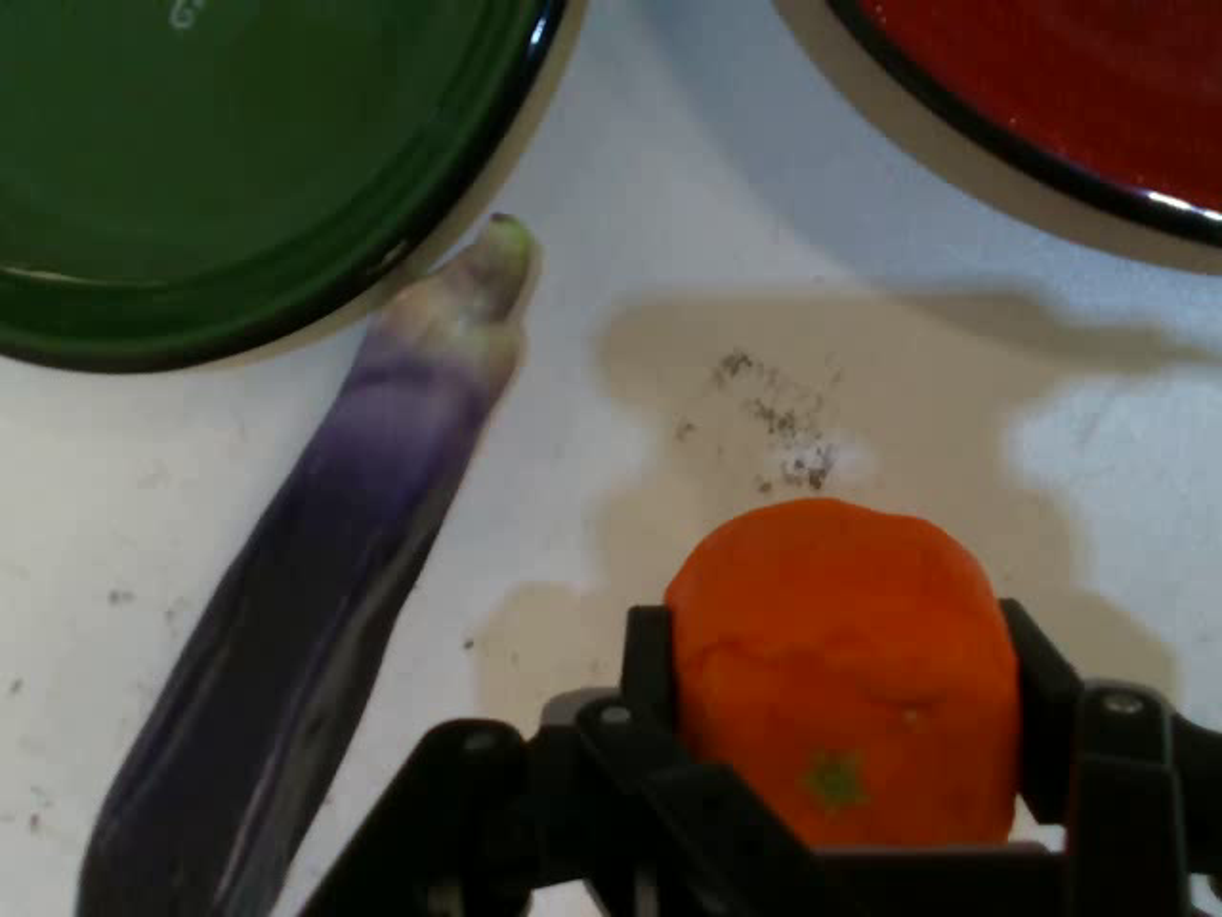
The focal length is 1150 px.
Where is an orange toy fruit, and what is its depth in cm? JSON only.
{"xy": [844, 660], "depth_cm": 14.9}
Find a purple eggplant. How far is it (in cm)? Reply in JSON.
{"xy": [316, 612], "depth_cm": 25.0}
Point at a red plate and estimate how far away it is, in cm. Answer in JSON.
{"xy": [1070, 98], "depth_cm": 21.7}
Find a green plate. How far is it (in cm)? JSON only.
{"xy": [212, 172], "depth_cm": 27.6}
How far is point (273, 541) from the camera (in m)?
0.251
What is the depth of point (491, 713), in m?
0.275
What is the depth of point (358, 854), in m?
0.113
